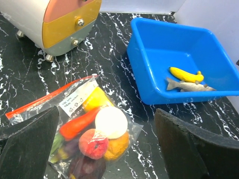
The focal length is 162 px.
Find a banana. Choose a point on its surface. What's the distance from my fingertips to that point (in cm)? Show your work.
Where the fingertips would meet: pixel (105, 111), depth ≈ 14.9 cm
Banana: pixel (185, 75), depth ≈ 62.5 cm
Forward = object depth − fingertip depth = 62.5 − 14.9 = 47.6 cm
Right of the fingertips ≈ 30.4 cm
Down from the fingertips ≈ -7.8 cm
Straight-line distance = √(forward² + right² + down²) = √(47.6² + 30.4² + (-7.8)²) = 57.0 cm
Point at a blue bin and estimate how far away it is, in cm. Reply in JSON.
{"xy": [184, 44], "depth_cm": 69.9}
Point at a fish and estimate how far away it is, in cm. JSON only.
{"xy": [188, 86], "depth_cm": 59.5}
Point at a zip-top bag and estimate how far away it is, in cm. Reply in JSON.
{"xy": [83, 123], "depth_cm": 38.0}
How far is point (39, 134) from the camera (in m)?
0.11
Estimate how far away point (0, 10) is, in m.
0.41
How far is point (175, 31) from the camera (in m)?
0.62
